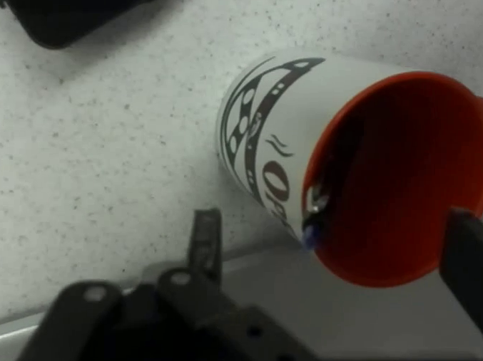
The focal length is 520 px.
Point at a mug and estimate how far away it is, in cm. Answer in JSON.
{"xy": [364, 139], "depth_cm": 25.0}
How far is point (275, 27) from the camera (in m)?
0.26
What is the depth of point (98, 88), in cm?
23.6
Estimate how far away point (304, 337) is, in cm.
29.6
